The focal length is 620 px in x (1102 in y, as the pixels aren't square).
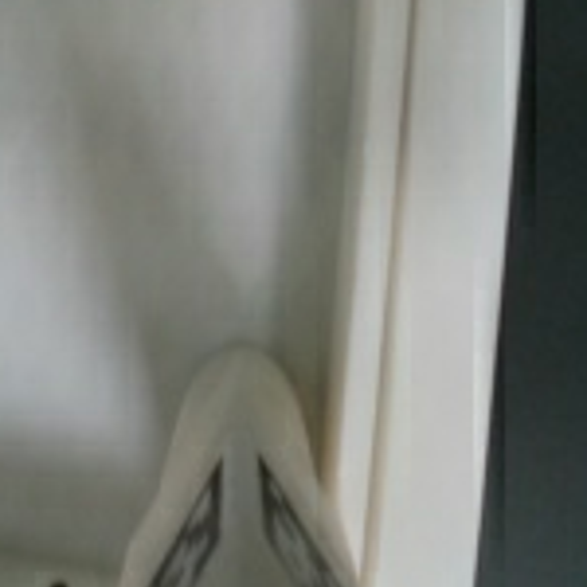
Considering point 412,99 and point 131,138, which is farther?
point 131,138

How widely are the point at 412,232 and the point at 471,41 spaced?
0.022m

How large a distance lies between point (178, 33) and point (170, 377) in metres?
0.043

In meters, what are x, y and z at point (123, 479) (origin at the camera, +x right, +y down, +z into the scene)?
(-0.039, 0.024, 0.140)

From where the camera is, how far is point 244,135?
0.137m

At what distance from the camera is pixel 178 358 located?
140mm

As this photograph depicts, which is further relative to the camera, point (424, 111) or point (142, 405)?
point (142, 405)

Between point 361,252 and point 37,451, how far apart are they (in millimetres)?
78

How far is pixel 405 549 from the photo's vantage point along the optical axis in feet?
0.400

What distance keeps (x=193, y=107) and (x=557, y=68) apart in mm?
83

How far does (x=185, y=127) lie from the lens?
136 millimetres

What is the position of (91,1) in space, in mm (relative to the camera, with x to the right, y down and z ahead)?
(-43, -35, 133)

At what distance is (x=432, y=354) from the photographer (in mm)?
119

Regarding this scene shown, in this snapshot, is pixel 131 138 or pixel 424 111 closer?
pixel 424 111

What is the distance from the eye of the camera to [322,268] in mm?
140

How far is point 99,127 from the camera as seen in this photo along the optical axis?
5.31 inches

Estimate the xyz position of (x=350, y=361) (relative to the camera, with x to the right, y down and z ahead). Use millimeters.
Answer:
(11, 7, 118)

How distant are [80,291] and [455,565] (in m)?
0.086

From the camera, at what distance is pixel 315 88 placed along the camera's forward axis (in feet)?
0.451

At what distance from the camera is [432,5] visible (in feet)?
0.374

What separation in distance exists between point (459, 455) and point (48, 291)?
0.090 meters
